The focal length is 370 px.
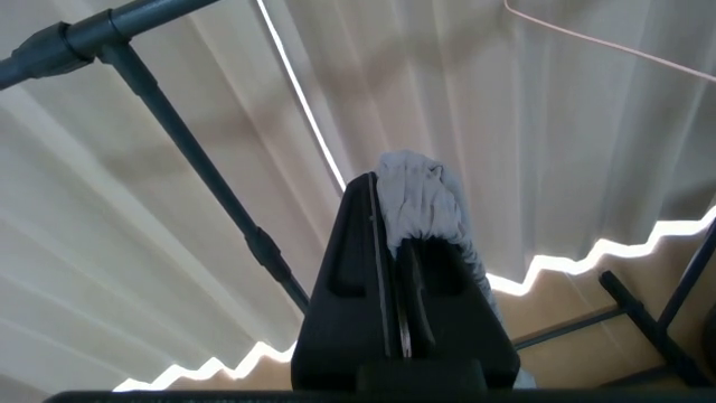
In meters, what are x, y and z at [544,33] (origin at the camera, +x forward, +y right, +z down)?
(0.653, 0.341, -0.304)

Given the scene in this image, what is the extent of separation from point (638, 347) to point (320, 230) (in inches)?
35.57

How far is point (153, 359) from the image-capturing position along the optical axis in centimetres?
120.6

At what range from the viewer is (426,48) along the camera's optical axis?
2.098 feet

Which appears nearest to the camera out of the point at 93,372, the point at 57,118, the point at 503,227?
the point at 57,118

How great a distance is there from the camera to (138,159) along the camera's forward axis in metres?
0.684

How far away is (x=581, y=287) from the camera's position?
1113 mm

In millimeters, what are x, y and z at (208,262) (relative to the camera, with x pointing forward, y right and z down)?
(894, -360, 150)

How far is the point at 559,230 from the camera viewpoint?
104.5 cm

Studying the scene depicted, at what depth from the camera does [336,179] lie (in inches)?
30.68

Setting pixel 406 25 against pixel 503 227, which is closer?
pixel 406 25

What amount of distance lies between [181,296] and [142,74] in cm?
82.4

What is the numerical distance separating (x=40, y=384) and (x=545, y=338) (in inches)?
64.50

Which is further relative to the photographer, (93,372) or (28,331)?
(93,372)

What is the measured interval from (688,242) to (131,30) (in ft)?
4.805

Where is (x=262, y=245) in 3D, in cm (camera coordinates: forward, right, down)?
(44.3, -11.3, 5.4)

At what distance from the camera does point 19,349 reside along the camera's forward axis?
1.064m

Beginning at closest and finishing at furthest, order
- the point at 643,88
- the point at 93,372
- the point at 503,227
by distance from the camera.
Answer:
the point at 643,88 → the point at 503,227 → the point at 93,372

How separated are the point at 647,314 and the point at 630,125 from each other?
0.538 meters

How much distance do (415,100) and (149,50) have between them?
453 millimetres

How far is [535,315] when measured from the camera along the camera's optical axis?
1.100 metres

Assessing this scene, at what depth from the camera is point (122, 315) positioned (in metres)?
1.002

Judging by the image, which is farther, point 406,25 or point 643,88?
point 643,88
